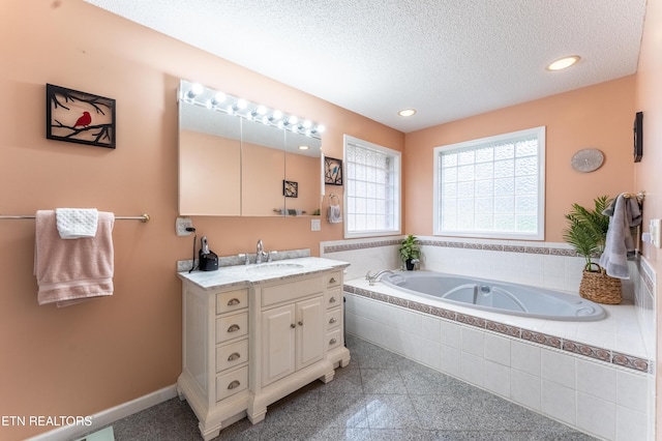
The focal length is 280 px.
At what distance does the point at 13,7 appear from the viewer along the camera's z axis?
1387 mm

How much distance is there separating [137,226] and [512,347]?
256 centimetres

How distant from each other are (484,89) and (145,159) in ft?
9.33

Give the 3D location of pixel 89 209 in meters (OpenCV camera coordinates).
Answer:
(-1.29, -0.06, 1.49)

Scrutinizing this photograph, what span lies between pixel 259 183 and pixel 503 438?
7.53 ft

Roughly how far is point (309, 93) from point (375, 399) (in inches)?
103

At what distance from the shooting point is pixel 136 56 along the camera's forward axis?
1743 mm

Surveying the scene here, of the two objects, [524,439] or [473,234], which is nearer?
[524,439]

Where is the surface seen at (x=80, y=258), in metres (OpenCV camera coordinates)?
(-1.31, 0.20, 1.45)

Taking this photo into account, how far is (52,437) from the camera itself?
1.46m

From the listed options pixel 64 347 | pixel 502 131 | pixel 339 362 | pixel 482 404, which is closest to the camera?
pixel 64 347

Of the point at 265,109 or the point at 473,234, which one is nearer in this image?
the point at 265,109

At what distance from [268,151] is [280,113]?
0.35m

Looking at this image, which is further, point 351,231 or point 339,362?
point 351,231

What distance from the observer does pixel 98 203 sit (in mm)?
1613

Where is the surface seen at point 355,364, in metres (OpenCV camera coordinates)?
(0.20, 1.19, 2.28)

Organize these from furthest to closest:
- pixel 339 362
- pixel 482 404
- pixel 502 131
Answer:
1. pixel 502 131
2. pixel 339 362
3. pixel 482 404

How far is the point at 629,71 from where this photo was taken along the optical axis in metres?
2.24

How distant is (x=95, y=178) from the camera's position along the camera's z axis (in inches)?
63.0

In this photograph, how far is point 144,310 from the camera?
1759 millimetres

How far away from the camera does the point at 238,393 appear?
1668 mm

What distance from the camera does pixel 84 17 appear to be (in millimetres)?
1572

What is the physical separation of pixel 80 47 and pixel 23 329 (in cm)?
154
